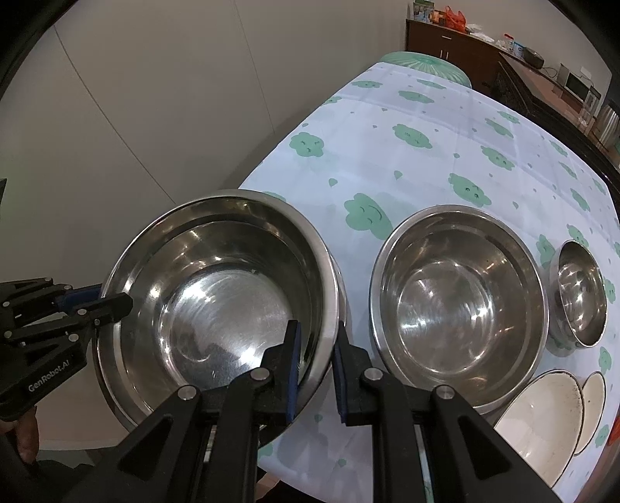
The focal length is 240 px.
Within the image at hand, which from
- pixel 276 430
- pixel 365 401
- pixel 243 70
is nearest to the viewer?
pixel 365 401

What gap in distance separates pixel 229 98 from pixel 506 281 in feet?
2.103

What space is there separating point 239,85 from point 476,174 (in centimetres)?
56.1

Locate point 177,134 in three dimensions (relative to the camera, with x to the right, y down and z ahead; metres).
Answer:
(-0.284, -0.279, 0.382)

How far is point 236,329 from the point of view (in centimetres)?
17.2

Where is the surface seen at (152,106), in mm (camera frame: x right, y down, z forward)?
(-303, -304, 293)

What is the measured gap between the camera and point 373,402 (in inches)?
2.61

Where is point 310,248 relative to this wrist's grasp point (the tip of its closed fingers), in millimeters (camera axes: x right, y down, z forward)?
(-2, -47, 3)

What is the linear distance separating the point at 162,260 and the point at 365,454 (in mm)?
245

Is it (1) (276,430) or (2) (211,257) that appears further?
(2) (211,257)

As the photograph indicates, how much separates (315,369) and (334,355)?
11 millimetres

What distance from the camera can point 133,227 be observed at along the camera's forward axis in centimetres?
38.7

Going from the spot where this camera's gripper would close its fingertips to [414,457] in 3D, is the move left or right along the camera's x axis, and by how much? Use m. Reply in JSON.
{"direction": "right", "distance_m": 0.023}

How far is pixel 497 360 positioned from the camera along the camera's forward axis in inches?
6.12

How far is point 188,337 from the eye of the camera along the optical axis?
0.173m

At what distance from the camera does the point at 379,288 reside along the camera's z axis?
163mm

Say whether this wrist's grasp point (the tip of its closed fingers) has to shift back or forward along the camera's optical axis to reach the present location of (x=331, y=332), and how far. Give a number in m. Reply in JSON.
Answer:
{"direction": "back", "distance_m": 0.024}

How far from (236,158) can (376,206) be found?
483mm

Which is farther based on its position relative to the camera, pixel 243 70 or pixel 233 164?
pixel 233 164

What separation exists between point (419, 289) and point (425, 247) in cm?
4.1

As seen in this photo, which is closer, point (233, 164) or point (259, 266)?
point (259, 266)

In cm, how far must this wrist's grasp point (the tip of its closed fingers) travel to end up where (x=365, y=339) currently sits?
9.3

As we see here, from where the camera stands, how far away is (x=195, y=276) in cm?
18.7

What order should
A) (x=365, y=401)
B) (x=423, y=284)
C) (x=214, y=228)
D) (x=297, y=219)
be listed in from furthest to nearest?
1. (x=423, y=284)
2. (x=214, y=228)
3. (x=297, y=219)
4. (x=365, y=401)

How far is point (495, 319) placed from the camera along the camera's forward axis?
186 mm

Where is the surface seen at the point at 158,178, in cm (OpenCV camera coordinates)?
(-32.2, -18.5, 39.5)

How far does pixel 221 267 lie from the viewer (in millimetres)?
189
